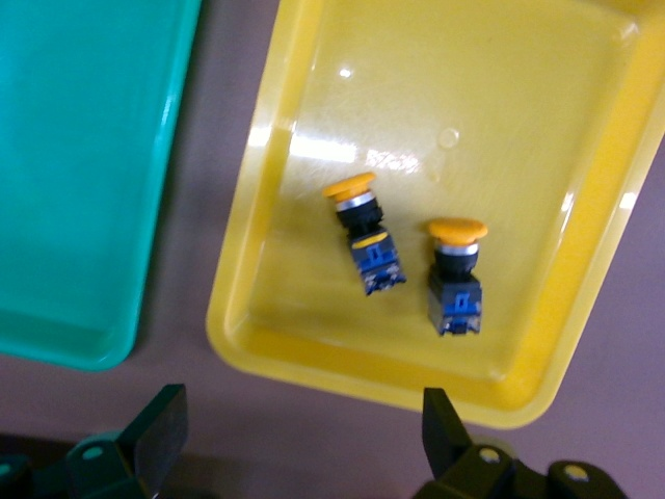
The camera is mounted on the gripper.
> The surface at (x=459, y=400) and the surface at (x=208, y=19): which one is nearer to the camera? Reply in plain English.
Looks like the surface at (x=208, y=19).
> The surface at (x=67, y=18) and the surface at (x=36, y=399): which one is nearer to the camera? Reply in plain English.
Looks like the surface at (x=67, y=18).
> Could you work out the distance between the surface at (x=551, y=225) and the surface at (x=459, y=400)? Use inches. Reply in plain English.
About 6.0 inches apart.
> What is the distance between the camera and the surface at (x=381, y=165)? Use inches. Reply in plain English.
That's 11.4 inches.
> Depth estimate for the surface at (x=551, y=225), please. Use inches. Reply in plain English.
Its depth is about 12.0 inches.
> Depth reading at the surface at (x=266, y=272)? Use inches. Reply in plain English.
Roughly 11.8 inches from the viewpoint.
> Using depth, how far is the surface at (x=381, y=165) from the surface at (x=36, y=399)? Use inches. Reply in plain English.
Best guess: 12.6 inches.
